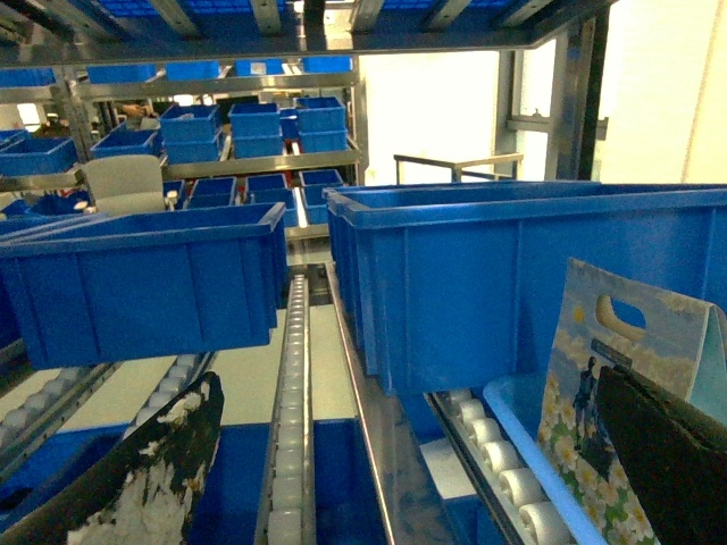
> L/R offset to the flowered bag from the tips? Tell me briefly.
For the flowered bag: 0.137 m right.
